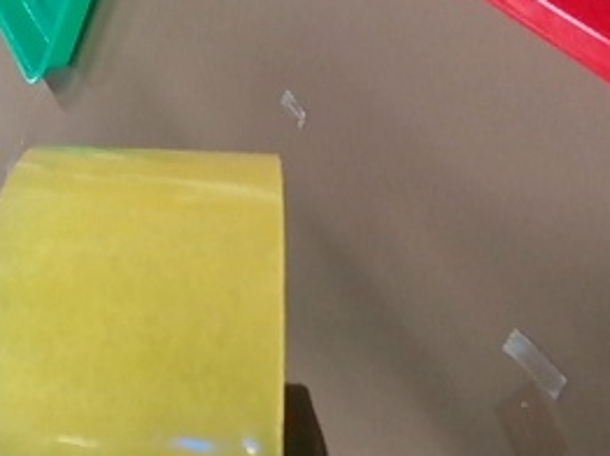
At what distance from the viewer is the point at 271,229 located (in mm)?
158

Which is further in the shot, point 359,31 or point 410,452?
point 359,31

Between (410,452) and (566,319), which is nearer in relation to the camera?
(566,319)

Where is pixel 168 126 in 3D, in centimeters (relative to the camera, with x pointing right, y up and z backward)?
(-9.9, 7.3, -64.3)

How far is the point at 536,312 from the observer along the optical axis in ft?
1.258

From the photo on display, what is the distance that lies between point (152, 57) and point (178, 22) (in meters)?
0.042

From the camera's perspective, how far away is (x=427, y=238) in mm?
433

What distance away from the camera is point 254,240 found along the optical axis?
0.510 ft

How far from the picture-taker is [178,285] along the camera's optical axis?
0.486 ft

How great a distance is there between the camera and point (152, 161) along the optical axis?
6.75 inches

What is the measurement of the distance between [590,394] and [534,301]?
0.137ft

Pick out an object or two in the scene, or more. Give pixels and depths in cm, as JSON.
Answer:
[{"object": "tape", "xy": [112, 338], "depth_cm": 14.3}]

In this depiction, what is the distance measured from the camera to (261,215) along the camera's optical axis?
16.0 cm

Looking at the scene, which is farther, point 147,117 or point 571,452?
point 147,117

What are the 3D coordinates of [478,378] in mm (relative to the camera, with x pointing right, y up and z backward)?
(71, -62, -404)

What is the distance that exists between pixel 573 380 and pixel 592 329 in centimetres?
2.1

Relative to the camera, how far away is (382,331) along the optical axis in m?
0.450

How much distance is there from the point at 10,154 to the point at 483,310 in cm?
62.9
